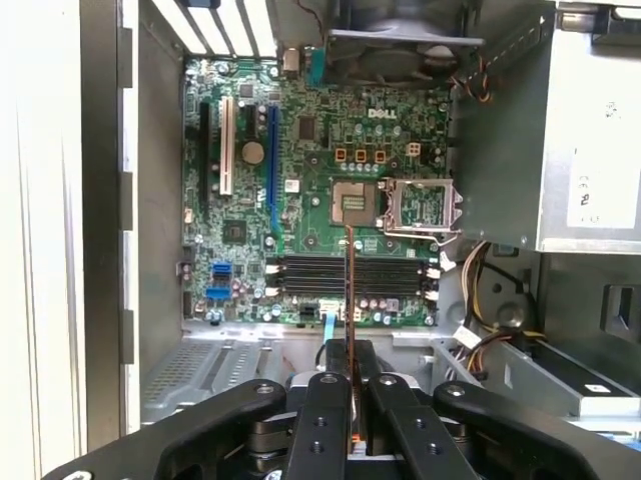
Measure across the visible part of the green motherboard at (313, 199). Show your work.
Actual span: about 22.3 cm
Opposite edges: (309, 323), (317, 86)
Span in pixels = sqrt((317 - 309)^2 + (323 - 86)^2) = 237 px
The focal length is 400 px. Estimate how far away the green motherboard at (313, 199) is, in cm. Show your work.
Distance from the camera = focal length * actual span / span in pixels = 400 * 22.3 / 237 = 37.6 cm
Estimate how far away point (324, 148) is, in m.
0.365
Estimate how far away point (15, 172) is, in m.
0.372
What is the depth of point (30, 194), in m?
0.374
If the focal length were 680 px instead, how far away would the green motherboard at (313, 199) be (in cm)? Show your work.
Distance from the camera = focal length * actual span / span in pixels = 680 * 22.3 / 237 = 64.0 cm
